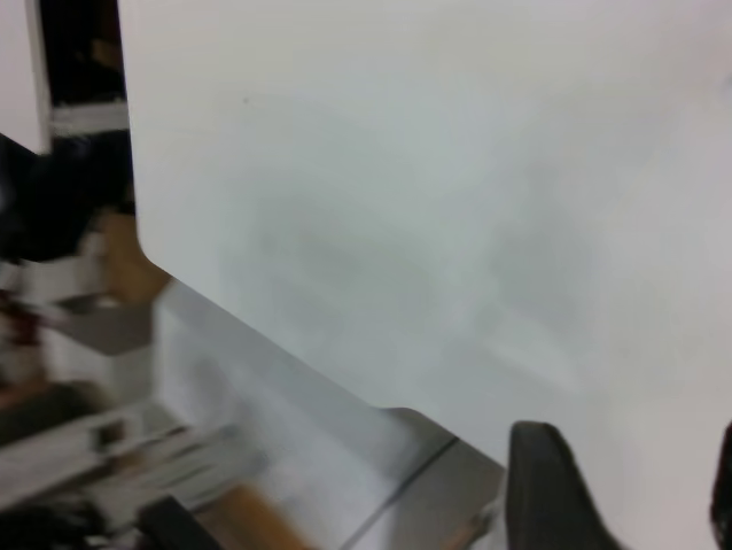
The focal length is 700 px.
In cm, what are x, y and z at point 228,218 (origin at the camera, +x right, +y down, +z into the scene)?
(-13.5, -5.5, 68.6)

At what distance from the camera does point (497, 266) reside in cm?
47.4

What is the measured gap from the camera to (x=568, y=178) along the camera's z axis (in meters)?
0.42

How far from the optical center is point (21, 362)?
2.50 meters

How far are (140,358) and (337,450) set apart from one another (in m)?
1.03

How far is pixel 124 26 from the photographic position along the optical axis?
731 mm

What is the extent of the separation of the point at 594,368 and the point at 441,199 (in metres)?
0.15

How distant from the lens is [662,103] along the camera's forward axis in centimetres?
36.9

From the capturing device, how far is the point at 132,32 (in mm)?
723

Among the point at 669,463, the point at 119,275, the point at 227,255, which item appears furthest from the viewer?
the point at 119,275

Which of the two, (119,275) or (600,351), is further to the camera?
(119,275)

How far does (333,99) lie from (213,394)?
0.91 meters

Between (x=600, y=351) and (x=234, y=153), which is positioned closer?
(x=600, y=351)

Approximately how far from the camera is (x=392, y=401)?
583 millimetres

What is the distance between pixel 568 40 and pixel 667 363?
0.631 ft

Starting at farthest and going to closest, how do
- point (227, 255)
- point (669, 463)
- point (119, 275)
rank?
point (119, 275) > point (227, 255) > point (669, 463)

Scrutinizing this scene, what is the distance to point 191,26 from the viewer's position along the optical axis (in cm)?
64.9

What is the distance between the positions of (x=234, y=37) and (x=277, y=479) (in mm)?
847

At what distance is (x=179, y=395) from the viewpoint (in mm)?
1438

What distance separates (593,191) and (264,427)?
93.0cm

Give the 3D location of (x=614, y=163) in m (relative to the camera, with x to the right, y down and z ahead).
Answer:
(0.139, -0.063, 0.396)

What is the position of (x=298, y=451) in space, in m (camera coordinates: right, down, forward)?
(-0.112, 0.296, 1.168)

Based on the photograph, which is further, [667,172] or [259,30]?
[259,30]
